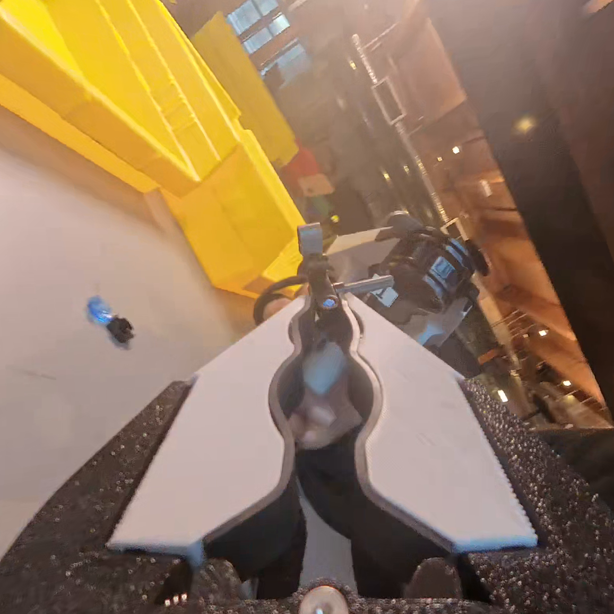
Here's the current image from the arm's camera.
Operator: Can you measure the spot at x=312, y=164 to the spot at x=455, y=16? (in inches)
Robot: about 68.8 inches
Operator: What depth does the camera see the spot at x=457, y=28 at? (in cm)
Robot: about 375.1 centimetres
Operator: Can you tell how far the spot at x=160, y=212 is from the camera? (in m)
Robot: about 0.437 metres
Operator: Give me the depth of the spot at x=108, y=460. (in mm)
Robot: about 77 millimetres
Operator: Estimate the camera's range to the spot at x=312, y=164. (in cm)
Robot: about 357.6 centimetres
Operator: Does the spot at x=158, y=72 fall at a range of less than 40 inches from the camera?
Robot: yes
